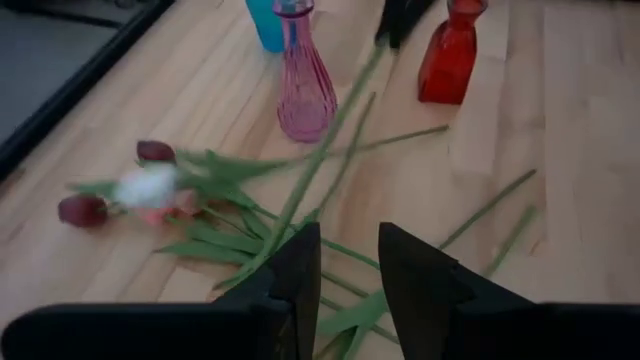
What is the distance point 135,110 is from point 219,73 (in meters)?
0.118

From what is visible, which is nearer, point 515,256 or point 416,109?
point 515,256

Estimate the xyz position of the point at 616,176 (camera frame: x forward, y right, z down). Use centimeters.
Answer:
(32.3, 29.7, -0.7)

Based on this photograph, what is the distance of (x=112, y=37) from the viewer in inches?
18.58

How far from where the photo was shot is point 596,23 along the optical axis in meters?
0.445

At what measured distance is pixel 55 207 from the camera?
1.142ft

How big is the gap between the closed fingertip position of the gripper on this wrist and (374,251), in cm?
20.1

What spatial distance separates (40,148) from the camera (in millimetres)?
394

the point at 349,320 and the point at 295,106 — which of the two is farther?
the point at 295,106

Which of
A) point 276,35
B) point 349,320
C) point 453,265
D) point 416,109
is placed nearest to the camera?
point 453,265

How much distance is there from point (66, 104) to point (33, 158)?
0.080 metres

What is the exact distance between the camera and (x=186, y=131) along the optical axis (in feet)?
1.287

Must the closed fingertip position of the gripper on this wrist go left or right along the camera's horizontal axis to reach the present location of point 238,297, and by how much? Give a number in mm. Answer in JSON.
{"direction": "left", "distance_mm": 26}

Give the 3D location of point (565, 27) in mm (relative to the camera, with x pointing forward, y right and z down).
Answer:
(446, 339, -217)

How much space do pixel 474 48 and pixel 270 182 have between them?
10.03 inches

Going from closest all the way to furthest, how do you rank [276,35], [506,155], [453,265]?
[453,265]
[506,155]
[276,35]

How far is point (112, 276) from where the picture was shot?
0.305 m

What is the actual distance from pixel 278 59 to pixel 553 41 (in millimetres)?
374

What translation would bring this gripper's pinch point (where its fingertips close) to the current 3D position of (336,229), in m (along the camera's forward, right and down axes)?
(0.205, 0.004, 0.026)

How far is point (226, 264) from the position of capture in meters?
0.303

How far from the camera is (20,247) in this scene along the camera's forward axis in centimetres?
32.7

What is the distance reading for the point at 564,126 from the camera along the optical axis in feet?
1.180

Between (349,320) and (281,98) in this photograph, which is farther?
(281,98)

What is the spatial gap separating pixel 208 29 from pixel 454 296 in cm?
54.7

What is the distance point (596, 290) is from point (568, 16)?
396 millimetres

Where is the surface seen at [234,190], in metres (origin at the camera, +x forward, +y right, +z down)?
(0.330, -0.089, 0.007)

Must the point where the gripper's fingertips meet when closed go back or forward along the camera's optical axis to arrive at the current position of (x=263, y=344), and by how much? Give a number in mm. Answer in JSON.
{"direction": "back", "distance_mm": 71}
